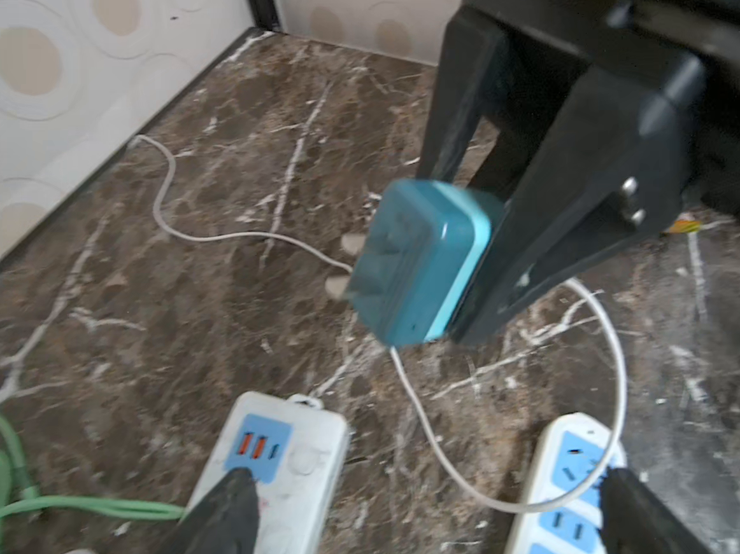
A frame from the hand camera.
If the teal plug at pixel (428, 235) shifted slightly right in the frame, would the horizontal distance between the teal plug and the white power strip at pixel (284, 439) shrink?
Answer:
no
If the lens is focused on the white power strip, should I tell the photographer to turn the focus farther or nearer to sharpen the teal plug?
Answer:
nearer
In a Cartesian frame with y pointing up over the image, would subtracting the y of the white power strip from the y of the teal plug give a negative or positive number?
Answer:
positive
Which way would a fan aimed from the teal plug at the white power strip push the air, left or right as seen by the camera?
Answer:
left
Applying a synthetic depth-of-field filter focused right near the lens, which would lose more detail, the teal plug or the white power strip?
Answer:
the white power strip
